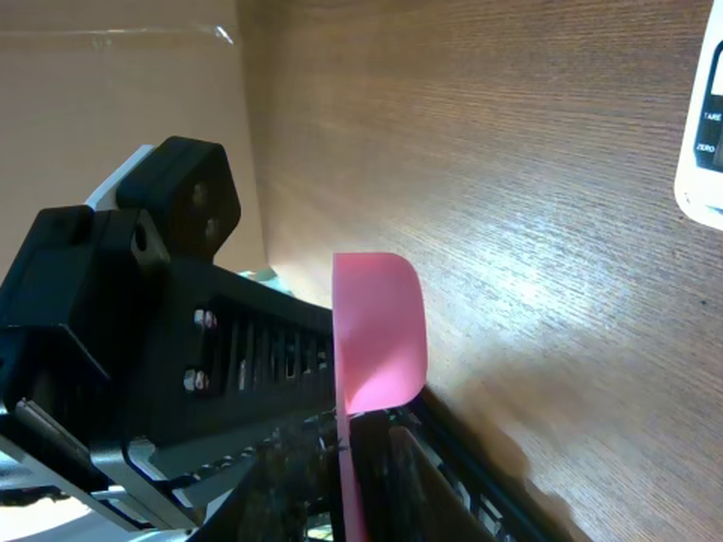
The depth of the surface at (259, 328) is 15.1 centimetres.
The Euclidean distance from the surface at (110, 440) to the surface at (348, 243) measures 42.2 centimetres.
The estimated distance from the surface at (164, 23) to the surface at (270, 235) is 36.4 centimetres.
